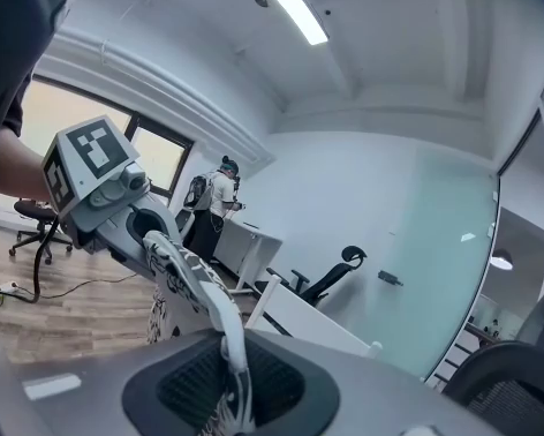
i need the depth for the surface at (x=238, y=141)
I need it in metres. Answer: ~2.44 metres
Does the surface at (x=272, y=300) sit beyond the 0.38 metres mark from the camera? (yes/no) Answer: Yes
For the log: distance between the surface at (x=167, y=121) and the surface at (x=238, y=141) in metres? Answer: ~1.01 metres
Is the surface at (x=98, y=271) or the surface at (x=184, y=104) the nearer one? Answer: The surface at (x=98, y=271)
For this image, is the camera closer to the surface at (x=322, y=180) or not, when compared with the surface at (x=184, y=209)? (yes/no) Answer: No
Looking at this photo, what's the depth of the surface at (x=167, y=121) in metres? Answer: ~1.98 metres
